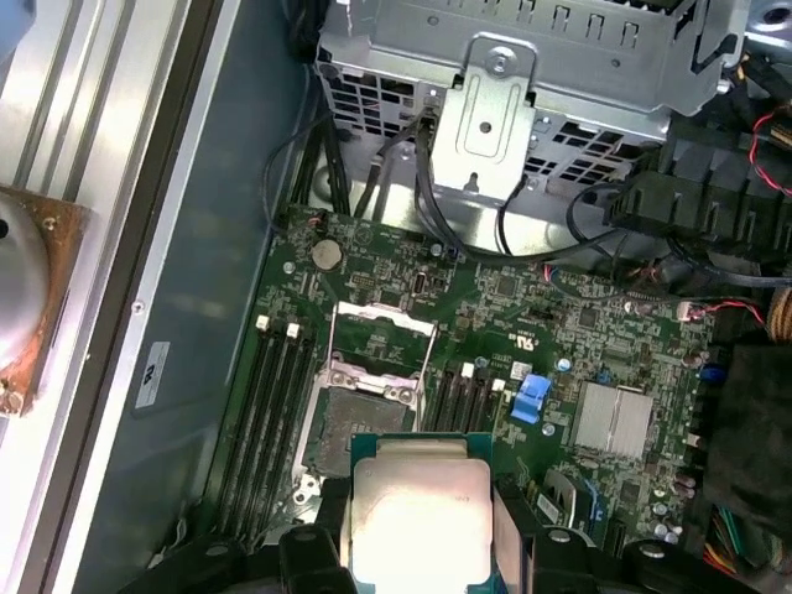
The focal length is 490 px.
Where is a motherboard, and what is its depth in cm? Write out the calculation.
Location: (380, 333)
Edges: (237, 366), (677, 473)
Span in the image = √((677 - 237)² + (473 - 366)²) = 453 px
Actual span ≈ 30.0 cm
Distance = focal length · actual span / span in the image = 490 · 30.0 / 453 = 32.5 cm
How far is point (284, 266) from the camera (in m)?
0.334
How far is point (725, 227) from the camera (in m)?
0.259
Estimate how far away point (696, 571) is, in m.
0.095
